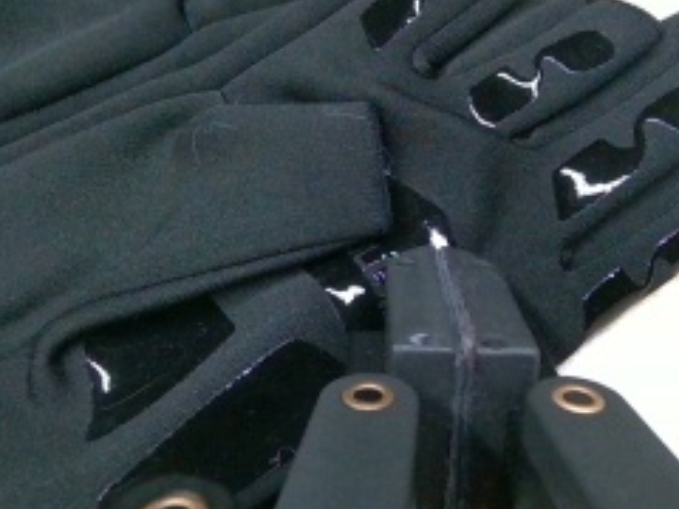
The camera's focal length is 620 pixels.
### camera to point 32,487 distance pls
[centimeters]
approx. 10.5cm

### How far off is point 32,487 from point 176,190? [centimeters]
approx. 6.5cm

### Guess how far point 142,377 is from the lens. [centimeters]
approx. 11.4cm

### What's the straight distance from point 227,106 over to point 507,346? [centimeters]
approx. 10.0cm

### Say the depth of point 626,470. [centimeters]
approx. 5.8cm

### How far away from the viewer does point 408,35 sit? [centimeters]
approx. 14.7cm

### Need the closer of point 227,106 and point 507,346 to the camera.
point 507,346

